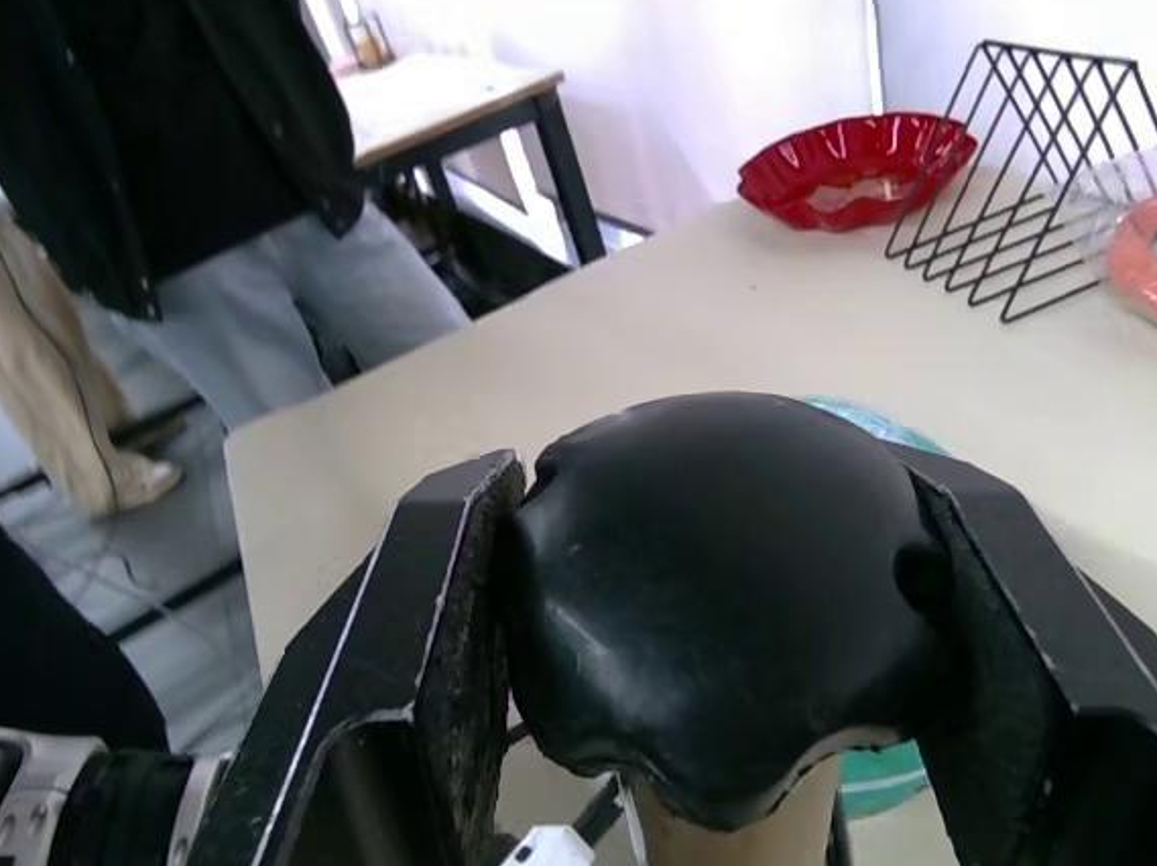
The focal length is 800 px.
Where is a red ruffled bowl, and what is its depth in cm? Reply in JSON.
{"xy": [846, 173], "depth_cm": 87.3}
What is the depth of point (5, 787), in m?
0.299
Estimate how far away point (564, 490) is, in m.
0.076
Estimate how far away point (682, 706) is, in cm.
6.2
